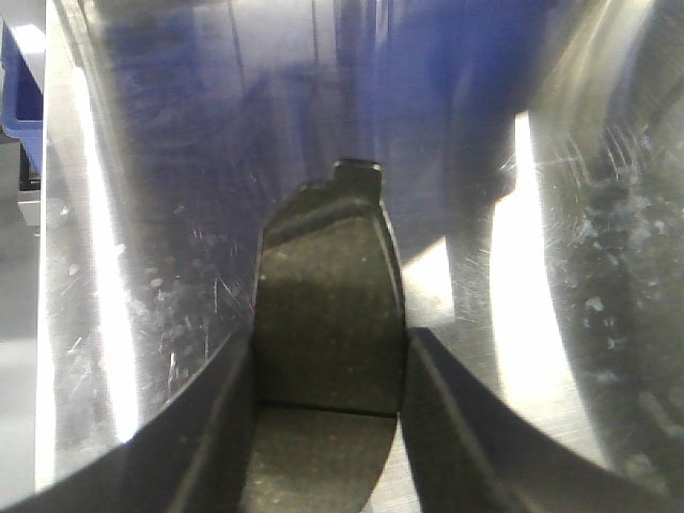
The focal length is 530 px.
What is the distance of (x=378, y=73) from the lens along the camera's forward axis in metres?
0.41

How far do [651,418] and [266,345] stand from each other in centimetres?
24.5

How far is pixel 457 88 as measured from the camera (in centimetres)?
39.9

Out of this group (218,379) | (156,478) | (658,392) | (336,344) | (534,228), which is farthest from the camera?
(534,228)

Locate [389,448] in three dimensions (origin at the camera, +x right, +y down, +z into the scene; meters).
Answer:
(0.014, 0.049, 0.121)

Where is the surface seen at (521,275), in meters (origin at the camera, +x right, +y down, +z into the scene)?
(0.115, 0.025, 0.317)

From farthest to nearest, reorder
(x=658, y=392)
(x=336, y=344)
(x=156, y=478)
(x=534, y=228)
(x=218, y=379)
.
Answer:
(x=534, y=228) > (x=658, y=392) > (x=336, y=344) > (x=218, y=379) > (x=156, y=478)

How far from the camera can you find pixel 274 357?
0.378 feet

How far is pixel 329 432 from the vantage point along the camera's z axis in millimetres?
119

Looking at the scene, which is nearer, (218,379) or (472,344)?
(218,379)

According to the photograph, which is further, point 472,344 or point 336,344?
point 472,344

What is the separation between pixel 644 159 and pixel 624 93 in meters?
0.07

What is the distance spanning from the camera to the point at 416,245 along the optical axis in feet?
1.07

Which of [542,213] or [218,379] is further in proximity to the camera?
[542,213]

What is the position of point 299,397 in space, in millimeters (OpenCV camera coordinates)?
(-6, 36, 116)

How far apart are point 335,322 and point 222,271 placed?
0.21 meters

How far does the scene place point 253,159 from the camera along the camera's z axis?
361 mm

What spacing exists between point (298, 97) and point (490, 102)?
14.2 cm

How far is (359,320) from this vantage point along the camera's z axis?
113 mm

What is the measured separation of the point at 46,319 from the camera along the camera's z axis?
0.29 meters

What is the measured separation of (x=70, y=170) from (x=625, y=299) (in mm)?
351

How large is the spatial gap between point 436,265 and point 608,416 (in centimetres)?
11.8

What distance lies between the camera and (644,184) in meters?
0.35
